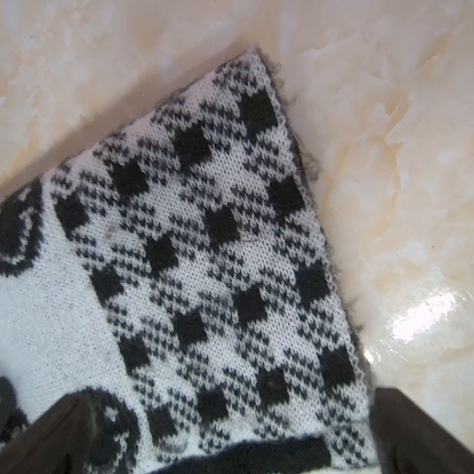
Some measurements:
How much reach is still needed along the approach axis to get level with the knit (centimetres)? A rough figure will do. Digits only. 10
Relative to the gripper, how far over to the left or right is the knit (centimetres)? A rough figure will do. 5 left
